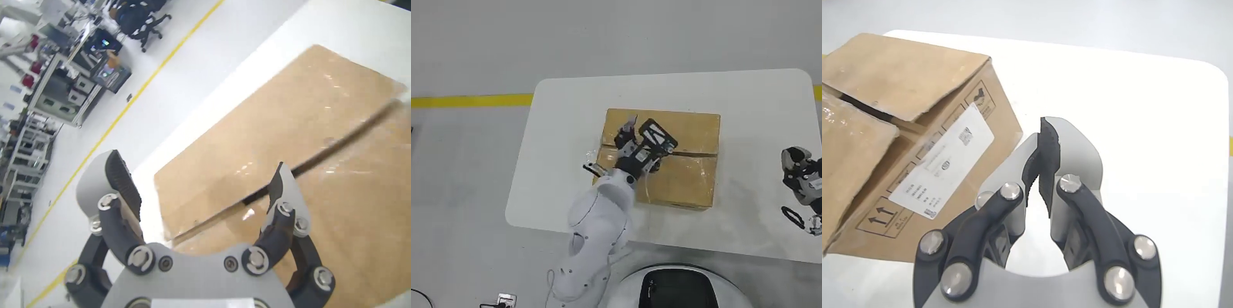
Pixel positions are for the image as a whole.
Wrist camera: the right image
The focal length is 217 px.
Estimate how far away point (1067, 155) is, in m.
0.096
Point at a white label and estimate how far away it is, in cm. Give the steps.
Location: (944, 161)
Edge pixels: (909, 209), (986, 122)
Size in pixels = sqrt((986 - 909)^2 + (209 - 122)^2) = 116 px
Actual size ≈ 13.0 cm
Distance from the camera = focal length * actual size / size in pixels = 217 * 13.0 / 116 = 24.3 cm
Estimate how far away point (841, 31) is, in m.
2.366
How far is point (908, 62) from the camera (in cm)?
27.8
